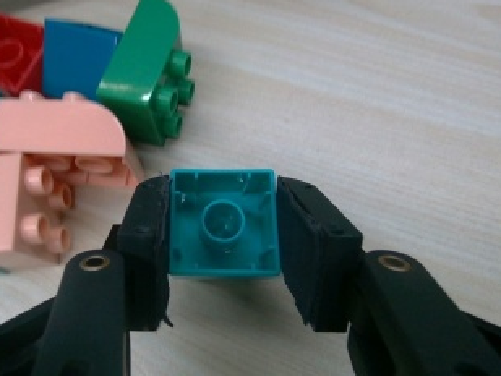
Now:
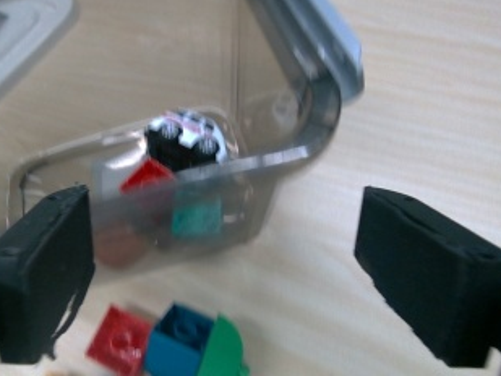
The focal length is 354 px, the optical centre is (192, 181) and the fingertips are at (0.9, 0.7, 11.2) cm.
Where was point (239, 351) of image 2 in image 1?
[176, 28]
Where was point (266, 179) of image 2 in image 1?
out of view
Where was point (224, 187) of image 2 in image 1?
out of view
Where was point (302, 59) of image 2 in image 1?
out of view
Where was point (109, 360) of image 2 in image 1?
out of view
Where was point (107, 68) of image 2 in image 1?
out of view
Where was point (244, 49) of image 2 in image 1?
out of view
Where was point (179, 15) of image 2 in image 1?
out of view
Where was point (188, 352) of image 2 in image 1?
[105, 34]
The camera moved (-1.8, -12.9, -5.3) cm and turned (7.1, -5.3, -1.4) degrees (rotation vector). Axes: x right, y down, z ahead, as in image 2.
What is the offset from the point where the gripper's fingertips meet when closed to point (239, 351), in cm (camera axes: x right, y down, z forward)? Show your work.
Same point in image 1: (176, 28)
Lens distortion: small
With the camera's turn undone = (176, 28) rotated by (-7.1, 5.3, 1.4) degrees = (212, 78)
Shift in y = 78 − 351 = -273 px
Pixels from centre = 78 − 181 = -103 px
Depth = (focal length × move down − pixels from centre × move ahead) / shift = (354 × (-12.9) − (-103) × (-5.3)) / (-273) = (-4566.6 − 545.9) / (-273) = -5112.5 / (-273) = 18.7 cm
Right of the camera = (x − centre x) × depth / focal length = (239 − 192) × 18.7 / 354 = 2.5 cm
Down from the camera = (y − centre y) × depth / focal length = (351 − 181) × 18.7 / 354 = 9.0 cm
From the fingertips = (right, down, depth) − fingertips = (2.5, 9.0, 18.7) − (0.9, 0.7, 11.2) = (1.6, 8.3, 7.5) cm
Would closing now pinch that exact spot? no
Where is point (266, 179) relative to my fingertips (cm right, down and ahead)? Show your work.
Same point in image 1: out of view, so can't triangulate
Depth by eye ≈ 12.3 cm
Right of the camera = (x − centre x) × depth / focal length = (266 − 192) × 12.3 / 354 = 2.6 cm
Down from the camera = (y − centre y) × depth / focal length = (179 − 181) × 12.3 / 354 = -0.1 cm
From the fingertips = (right, down, depth) − fingertips = (2.6, -0.1, 12.3) − (0.9, 0.7, 11.2) = (1.7, -0.8, 1.1) cm
Would closing now pinch that exact spot? maybe
